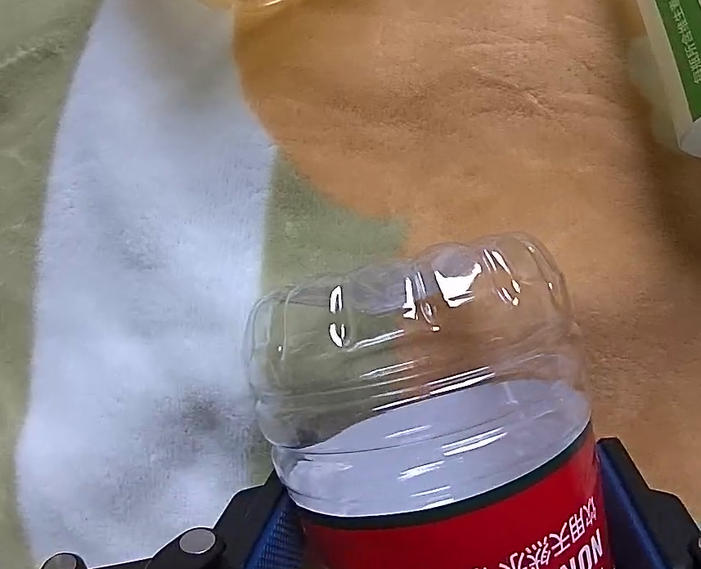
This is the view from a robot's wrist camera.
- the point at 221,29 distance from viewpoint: 12.5 cm
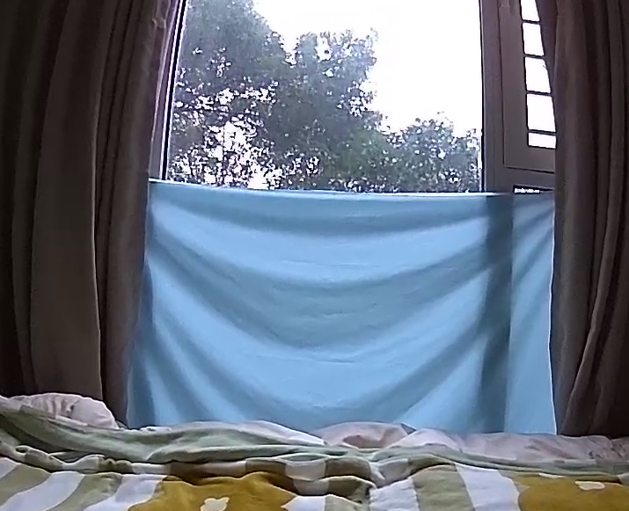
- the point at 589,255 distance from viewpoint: 112.9 cm
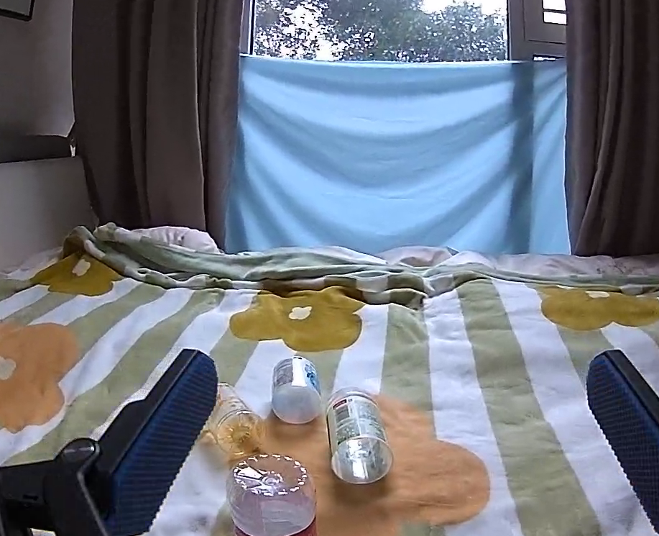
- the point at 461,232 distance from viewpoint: 132.9 cm
